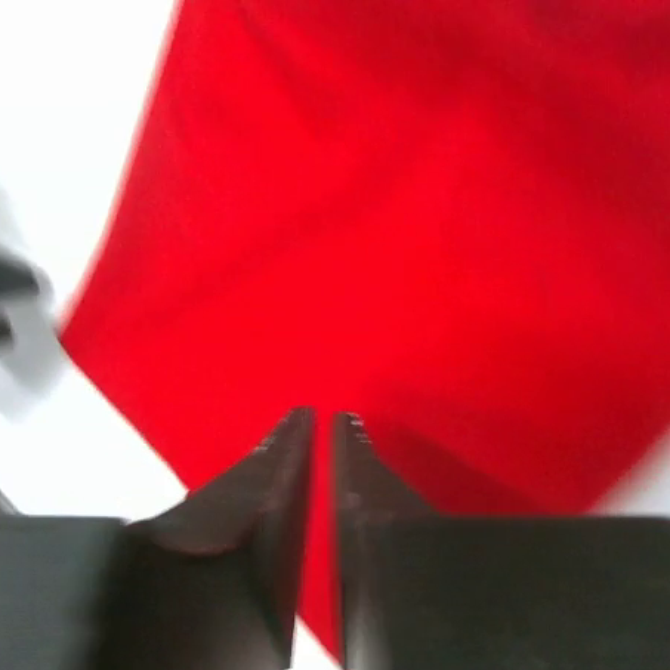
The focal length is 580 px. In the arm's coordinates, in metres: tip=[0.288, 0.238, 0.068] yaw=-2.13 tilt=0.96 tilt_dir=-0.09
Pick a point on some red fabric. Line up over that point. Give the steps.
Red fabric: at (497, 228)
Going straight down, the gripper lands at: (408, 405)
Error right in the image ≈ 0.029 m
Error up in the image ≈ 0.055 m
Image right, in the arm's axes = (cos(yaw), sin(yaw)) = (cos(-2.13), sin(-2.13)) = (-0.531, -0.848)
Image up, in the arm's axes = (-sin(yaw), cos(yaw)) = (0.848, -0.531)
Move = error right · image right + error up · image up = 0.029 · (-0.531, -0.848) + 0.055 · (0.848, -0.531) = (0.031, -0.054) m
New position = tip + move = (0.288, 0.238) + (0.031, -0.054) = (0.319, 0.184) m
Length of the move = √(0.031² + (-0.054)²) = 0.062 m
Lined up already (within 0.02 m)? 0.062 ≥ 0.02, so no
